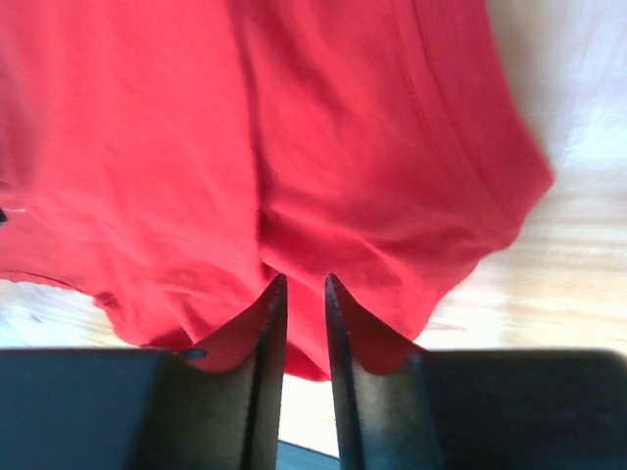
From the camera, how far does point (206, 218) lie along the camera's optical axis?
18.5 centimetres

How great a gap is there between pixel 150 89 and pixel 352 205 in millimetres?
96

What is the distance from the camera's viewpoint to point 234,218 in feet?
0.574

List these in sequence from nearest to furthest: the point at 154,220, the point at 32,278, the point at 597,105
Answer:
1. the point at 597,105
2. the point at 154,220
3. the point at 32,278

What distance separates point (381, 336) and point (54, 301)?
379mm

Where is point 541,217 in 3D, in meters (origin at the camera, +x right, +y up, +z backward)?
(0.081, 0.005, -0.132)

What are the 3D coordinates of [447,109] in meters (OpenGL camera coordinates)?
(0.043, 0.038, -0.116)

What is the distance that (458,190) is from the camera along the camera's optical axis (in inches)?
5.16

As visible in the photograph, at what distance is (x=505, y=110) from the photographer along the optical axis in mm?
113

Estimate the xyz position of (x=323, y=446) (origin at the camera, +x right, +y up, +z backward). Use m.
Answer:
(0.013, -0.182, -0.321)

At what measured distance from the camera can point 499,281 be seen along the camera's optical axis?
0.506 ft

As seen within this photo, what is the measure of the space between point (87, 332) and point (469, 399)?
42.6 cm

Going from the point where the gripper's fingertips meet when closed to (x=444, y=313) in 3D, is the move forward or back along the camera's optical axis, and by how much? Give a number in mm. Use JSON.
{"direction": "forward", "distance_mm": 27}

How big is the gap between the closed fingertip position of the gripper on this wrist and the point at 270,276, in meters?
0.045

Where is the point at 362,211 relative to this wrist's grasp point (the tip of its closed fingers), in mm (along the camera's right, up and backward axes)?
(22, 29, -2)

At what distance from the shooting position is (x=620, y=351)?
0.151 m

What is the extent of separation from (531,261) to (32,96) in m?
0.243

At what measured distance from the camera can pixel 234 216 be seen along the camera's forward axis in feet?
0.573

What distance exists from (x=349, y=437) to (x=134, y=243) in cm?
19.3

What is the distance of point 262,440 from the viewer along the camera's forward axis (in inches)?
2.84

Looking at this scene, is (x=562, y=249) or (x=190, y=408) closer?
(x=190, y=408)

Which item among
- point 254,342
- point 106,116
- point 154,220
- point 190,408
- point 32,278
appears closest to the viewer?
point 190,408

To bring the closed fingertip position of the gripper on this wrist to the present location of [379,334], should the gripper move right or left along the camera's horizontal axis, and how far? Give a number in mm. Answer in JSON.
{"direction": "right", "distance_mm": 18}

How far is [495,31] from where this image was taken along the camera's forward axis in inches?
4.14

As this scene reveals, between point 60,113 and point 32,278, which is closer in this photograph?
point 60,113

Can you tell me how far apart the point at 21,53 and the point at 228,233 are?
0.422 feet
